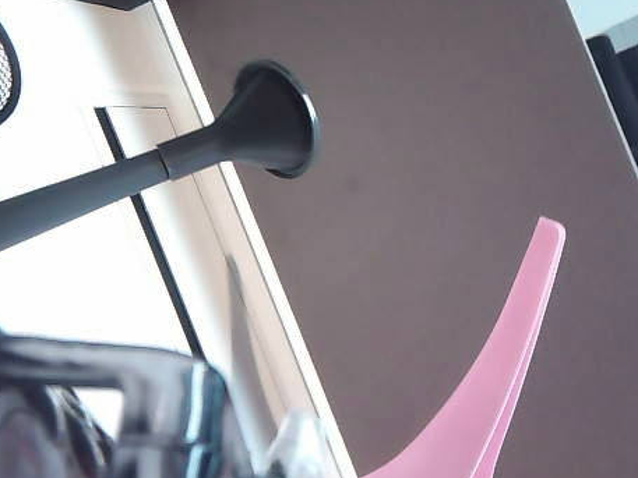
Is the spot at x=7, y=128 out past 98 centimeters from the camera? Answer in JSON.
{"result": false}
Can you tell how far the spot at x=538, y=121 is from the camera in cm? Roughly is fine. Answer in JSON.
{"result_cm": 49}
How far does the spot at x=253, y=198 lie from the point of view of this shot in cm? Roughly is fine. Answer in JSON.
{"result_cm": 61}
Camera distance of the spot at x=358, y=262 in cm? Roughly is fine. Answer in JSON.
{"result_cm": 58}
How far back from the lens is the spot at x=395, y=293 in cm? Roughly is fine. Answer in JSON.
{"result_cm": 57}
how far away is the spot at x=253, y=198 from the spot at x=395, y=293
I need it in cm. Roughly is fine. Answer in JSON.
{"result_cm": 17}
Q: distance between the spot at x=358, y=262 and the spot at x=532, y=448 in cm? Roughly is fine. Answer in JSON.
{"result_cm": 21}
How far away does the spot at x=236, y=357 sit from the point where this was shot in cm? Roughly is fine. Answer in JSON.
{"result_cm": 55}
